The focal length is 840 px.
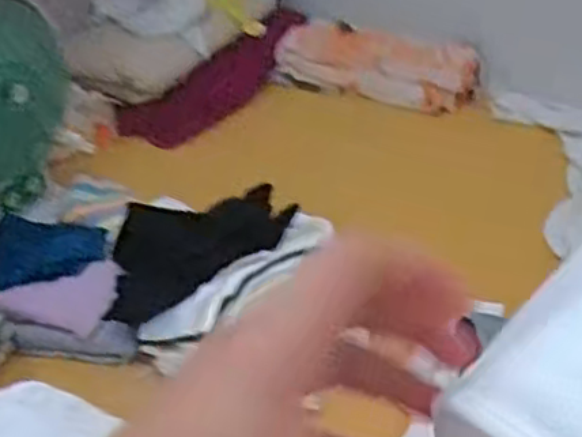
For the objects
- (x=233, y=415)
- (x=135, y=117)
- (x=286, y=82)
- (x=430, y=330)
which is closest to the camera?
(x=233, y=415)

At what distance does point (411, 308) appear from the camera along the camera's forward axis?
234 mm

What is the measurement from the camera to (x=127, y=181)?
1640 millimetres

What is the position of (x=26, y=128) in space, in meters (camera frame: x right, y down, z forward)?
(-0.406, -0.137, 1.363)

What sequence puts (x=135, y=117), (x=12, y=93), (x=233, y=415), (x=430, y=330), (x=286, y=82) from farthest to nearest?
(x=286, y=82), (x=135, y=117), (x=12, y=93), (x=430, y=330), (x=233, y=415)

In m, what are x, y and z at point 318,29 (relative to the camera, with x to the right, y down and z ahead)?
(0.064, -0.415, 1.885)

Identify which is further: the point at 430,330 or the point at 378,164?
the point at 378,164

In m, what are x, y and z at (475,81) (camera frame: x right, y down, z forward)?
(0.388, -0.289, 1.763)

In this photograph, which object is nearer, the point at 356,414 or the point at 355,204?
the point at 356,414

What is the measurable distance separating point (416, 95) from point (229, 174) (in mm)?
428

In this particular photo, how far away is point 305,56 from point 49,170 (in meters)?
0.640

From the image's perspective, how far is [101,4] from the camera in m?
1.731

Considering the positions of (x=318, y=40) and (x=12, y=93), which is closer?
(x=12, y=93)

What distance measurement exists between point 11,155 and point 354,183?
2.303 feet

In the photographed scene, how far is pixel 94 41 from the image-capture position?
1741 mm

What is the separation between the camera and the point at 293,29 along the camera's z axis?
1879 mm

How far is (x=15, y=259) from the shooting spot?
4.562 feet

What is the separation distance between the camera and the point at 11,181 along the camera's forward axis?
1369 millimetres

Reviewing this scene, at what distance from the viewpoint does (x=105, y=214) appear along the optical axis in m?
1.494

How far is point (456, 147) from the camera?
1.757 m

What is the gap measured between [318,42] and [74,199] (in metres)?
0.678

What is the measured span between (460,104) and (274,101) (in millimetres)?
393

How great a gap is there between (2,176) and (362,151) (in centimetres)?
73.4
